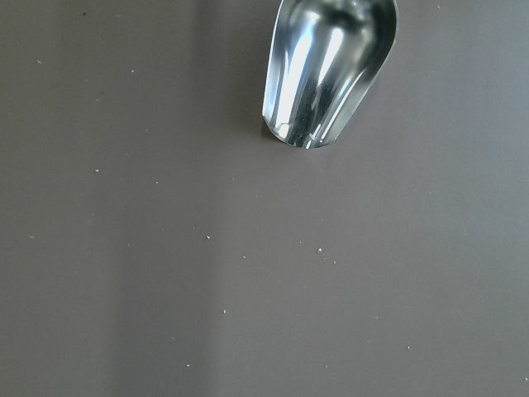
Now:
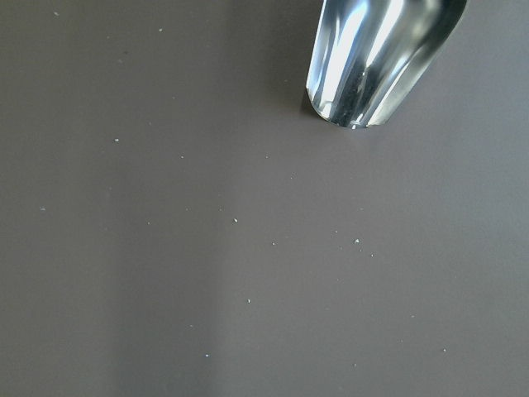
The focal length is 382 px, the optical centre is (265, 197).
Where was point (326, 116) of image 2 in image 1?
[283, 137]
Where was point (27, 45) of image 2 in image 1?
[14, 91]
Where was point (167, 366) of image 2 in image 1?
[151, 379]
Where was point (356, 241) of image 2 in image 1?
[319, 250]
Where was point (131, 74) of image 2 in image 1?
[107, 111]
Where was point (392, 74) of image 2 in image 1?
[339, 96]
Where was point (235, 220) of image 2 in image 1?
[208, 237]
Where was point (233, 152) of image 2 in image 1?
[202, 175]
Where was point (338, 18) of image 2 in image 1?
[286, 51]
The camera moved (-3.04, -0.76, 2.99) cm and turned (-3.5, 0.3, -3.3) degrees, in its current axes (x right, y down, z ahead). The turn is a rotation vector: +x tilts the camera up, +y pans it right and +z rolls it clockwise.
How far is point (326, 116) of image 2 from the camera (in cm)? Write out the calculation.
Match in image 1: (283, 137)
Lens distortion: small
With the camera's turn undone = (283, 137) rotated by (3.5, -0.3, 3.3) degrees = (285, 114)
Shift in x = 285 - 326 = -41 px
Pixels from centre = 285 - 265 = 20 px
Depth = (focal length × move right - pixels from centre × move ahead) / shift = (382 × (-3.04) - 20 × 2.99) / (-41) = (-1161.28 - 59.8) / (-41) = -1221.08 / (-41) = 29.8 cm
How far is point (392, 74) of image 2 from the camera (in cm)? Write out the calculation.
Match in image 1: (339, 96)
Lens distortion: small
With the camera's turn undone = (339, 96) rotated by (3.5, -0.3, 3.3) degrees = (345, 75)
Shift in x = 345 - 392 = -47 px
Pixels from centre = 345 - 265 = 80 px
Depth = (focal length × move right - pixels from centre × move ahead) / shift = (382 × (-3.04) - 80 × 2.99) / (-47) = (-1161.28 - 239.2) / (-47) = -1400.48 / (-47) = 29.8 cm
